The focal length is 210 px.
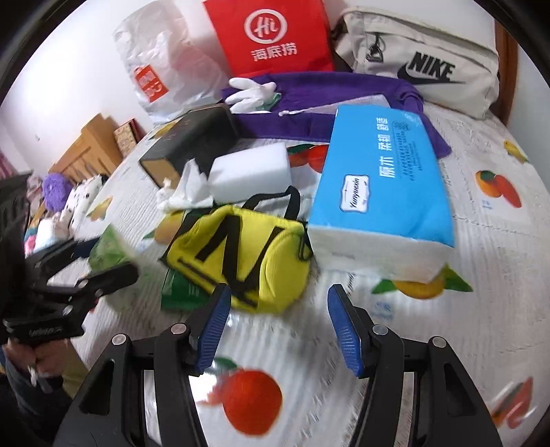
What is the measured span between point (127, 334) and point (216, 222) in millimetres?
150

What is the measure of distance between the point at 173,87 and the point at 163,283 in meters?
0.424

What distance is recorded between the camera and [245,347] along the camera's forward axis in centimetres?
13.3

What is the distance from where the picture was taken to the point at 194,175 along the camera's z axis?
0.625ft

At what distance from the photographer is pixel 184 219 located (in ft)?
0.675

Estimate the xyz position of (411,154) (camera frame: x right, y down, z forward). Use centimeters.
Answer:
(9.1, -5.5, 11.8)

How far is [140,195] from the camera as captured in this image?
27.9 cm

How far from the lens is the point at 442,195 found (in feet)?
0.325

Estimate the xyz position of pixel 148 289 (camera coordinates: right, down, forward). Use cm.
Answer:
(-13.1, 5.6, 17.8)

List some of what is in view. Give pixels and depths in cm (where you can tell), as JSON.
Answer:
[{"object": "purple cloth", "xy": [344, 93], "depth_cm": 31.0}, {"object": "white bag", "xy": [161, 69]}, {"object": "red bag", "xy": [271, 34]}, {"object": "crumpled tissue", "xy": [185, 196], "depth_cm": 20.7}, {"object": "white glove", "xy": [251, 90], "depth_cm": 30.5}, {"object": "dark box", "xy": [189, 144], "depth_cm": 20.8}]

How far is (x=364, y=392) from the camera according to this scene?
9.8 centimetres

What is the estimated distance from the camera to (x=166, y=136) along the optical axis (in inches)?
8.92

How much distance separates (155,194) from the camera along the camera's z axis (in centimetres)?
26.9

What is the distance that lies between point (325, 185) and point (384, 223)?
43 millimetres

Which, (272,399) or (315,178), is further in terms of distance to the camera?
(315,178)

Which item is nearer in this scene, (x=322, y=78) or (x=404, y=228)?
(x=404, y=228)

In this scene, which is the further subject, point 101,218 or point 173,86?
point 173,86

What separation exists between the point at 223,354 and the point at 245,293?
52mm
